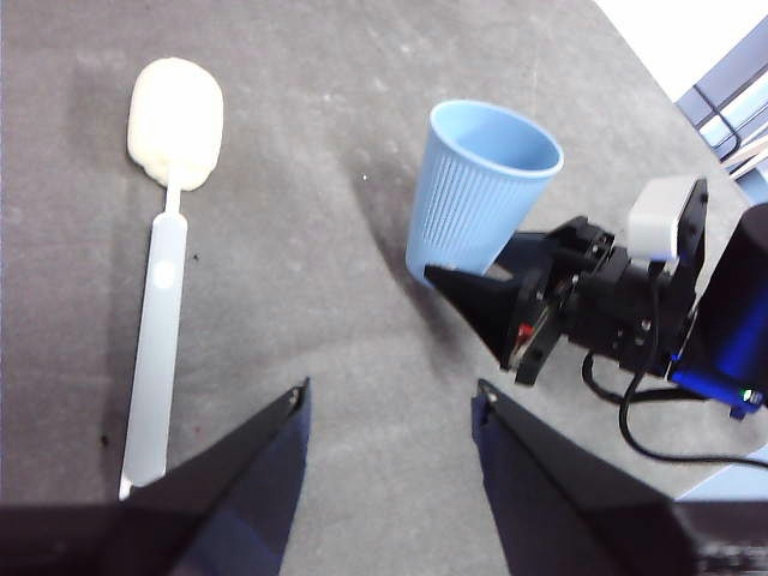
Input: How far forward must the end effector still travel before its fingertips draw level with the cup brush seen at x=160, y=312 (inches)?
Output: 6.0
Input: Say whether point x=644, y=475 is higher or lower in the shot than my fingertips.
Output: Lower
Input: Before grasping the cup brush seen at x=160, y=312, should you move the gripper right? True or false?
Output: False
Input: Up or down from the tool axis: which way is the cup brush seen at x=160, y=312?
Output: down
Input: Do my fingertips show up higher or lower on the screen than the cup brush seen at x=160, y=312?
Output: Lower
